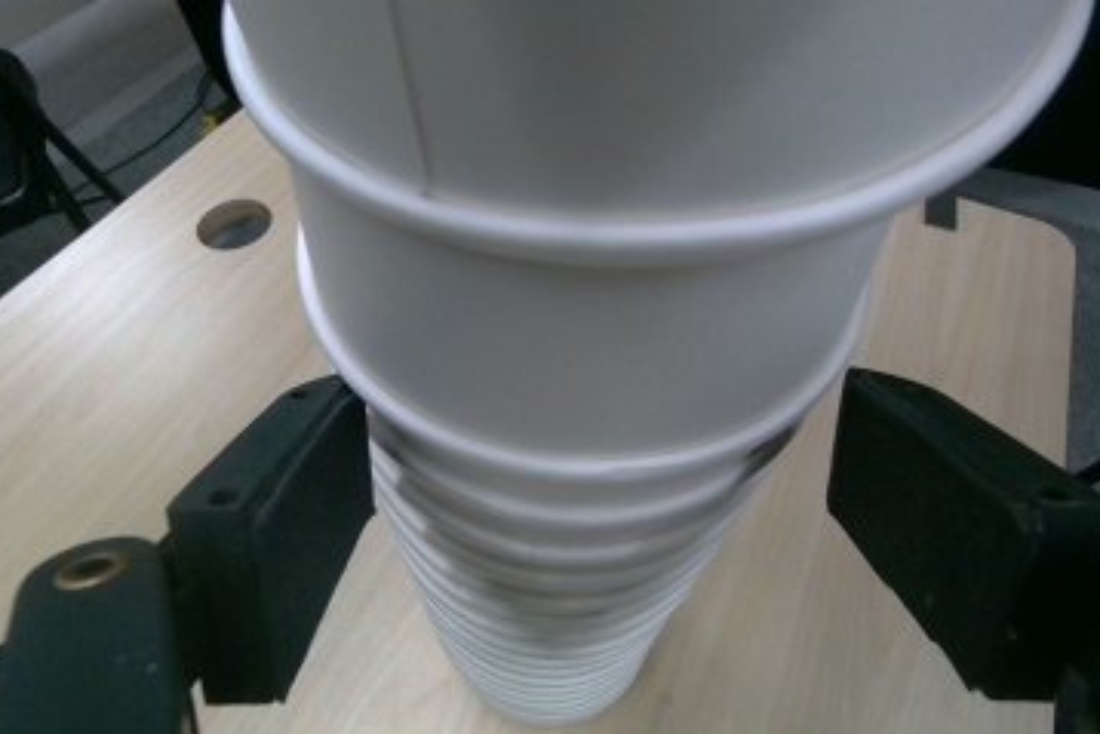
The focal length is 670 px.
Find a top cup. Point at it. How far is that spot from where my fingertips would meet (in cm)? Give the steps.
Where the fingertips would meet: at (598, 407), depth ≈ 11.2 cm
Top cup: at (588, 109), depth ≈ 4.8 cm
Forward = object depth − fingertip depth = 4.8 − 11.2 = -6.4 cm
Right of the fingertips ≈ -0.7 cm
Down from the fingertips ≈ -2.5 cm
Total distance = √(forward² + right² + down²) = √((-6.4)² + (-0.7)² + (-2.5)²) = 6.9 cm
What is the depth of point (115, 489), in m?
0.337
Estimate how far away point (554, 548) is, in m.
0.103
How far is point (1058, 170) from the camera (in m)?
1.211
